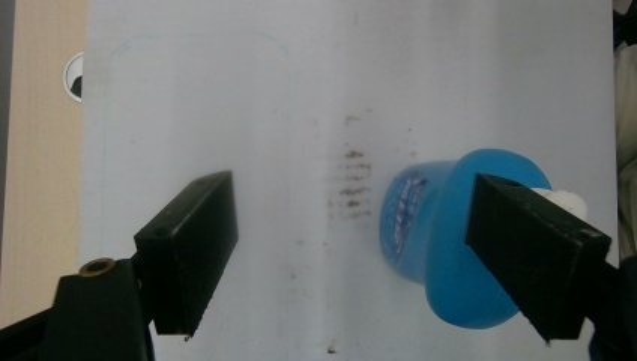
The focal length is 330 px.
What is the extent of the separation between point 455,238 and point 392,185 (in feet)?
0.496

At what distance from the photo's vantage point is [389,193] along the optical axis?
0.288m

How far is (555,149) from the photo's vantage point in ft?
0.968

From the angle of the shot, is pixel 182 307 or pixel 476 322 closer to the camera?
pixel 182 307

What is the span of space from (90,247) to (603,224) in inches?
18.66

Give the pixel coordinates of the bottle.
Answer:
(425, 232)

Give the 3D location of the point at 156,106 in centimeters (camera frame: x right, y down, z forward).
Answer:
(-15.5, -7.2, 31.1)

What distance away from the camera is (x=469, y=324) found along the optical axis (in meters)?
0.148

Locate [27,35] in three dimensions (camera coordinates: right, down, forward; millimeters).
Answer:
(-310, -155, 346)

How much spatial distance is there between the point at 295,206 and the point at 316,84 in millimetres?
116

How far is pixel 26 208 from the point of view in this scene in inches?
13.05

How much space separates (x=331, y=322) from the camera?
296 millimetres

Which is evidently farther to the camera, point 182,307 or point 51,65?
point 51,65

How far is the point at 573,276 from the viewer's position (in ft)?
0.217

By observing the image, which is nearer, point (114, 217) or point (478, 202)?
point (478, 202)

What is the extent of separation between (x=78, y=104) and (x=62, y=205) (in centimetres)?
10.6

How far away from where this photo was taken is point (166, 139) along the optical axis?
31.0 cm

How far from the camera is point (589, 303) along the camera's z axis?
0.068 meters
